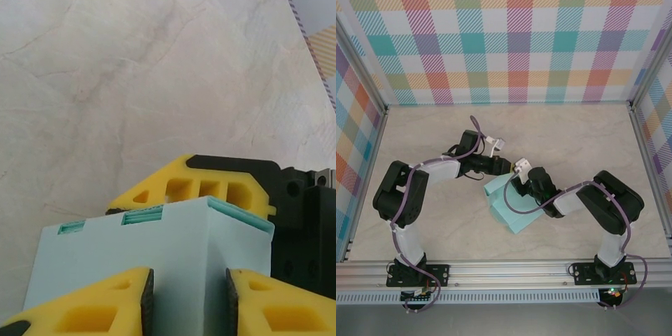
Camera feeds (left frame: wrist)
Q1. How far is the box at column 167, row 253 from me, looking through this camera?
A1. 9.8 cm

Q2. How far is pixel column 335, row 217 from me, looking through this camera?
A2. 12.5 cm

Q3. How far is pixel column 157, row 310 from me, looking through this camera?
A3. 9.4 cm

